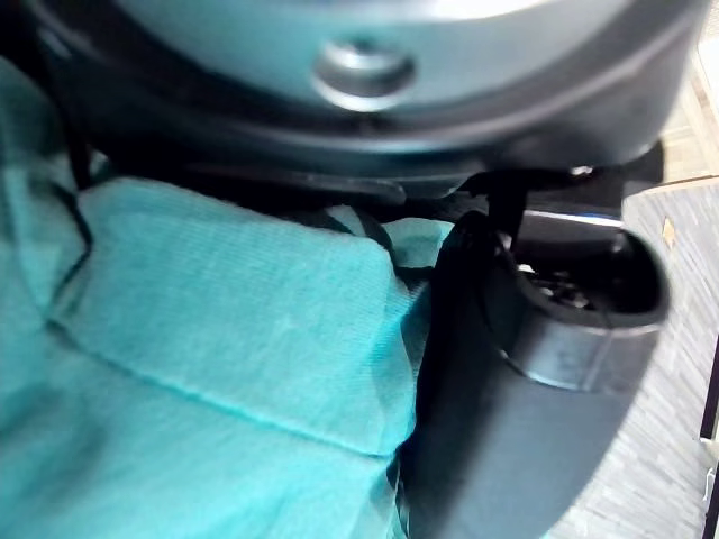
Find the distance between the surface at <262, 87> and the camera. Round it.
About 4 centimeters from the camera.
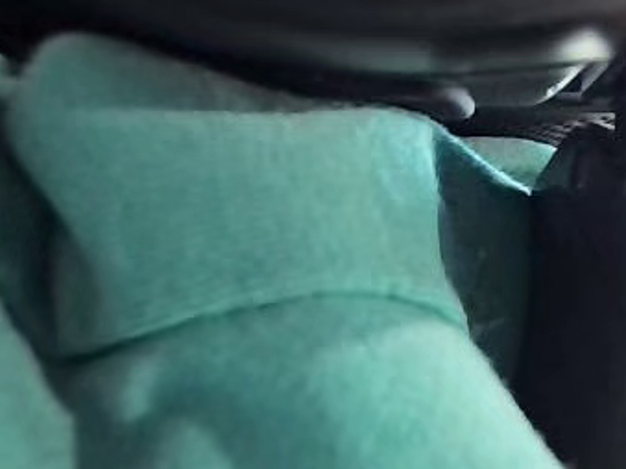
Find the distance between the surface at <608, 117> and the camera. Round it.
About 6 centimeters from the camera.
